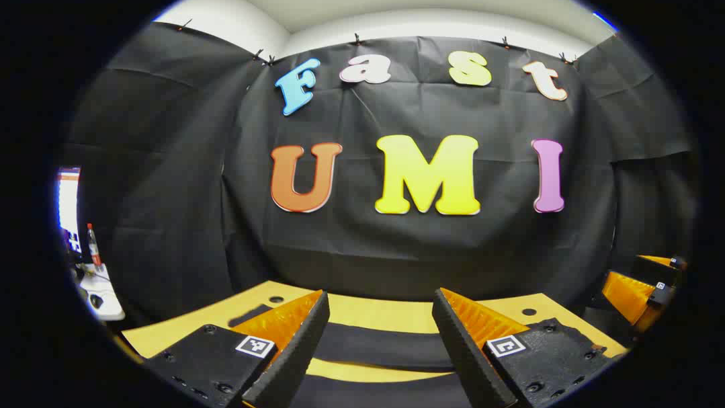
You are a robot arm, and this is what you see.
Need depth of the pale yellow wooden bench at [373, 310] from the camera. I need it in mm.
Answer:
Roughly 617 millimetres from the viewpoint.
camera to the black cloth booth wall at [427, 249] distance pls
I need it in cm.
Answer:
Approximately 63 centimetres.
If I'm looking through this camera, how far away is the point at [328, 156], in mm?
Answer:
720 millimetres from the camera.
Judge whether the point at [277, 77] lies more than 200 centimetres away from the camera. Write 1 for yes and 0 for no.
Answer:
0
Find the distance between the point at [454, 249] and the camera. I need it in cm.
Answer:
I'd estimate 61 centimetres.
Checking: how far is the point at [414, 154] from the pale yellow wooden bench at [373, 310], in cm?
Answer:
I'd say 58 centimetres.
